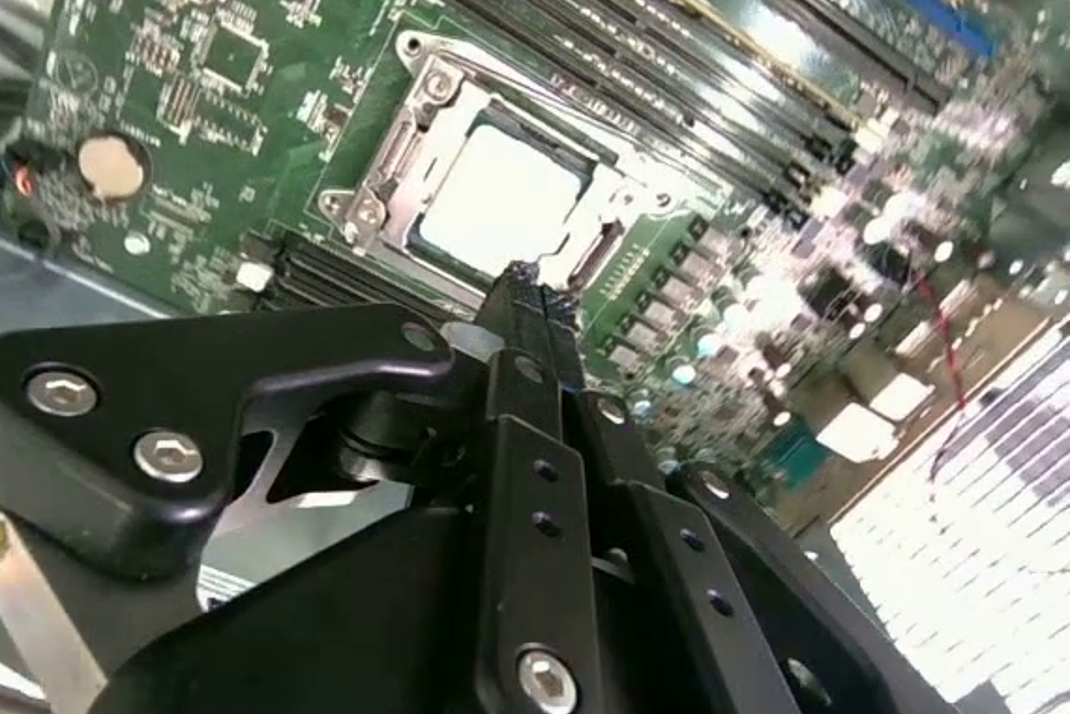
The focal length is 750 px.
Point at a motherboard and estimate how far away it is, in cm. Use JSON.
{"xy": [729, 128], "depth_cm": 23.1}
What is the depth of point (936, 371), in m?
0.258
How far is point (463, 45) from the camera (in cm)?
21.9
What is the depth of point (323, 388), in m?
0.096
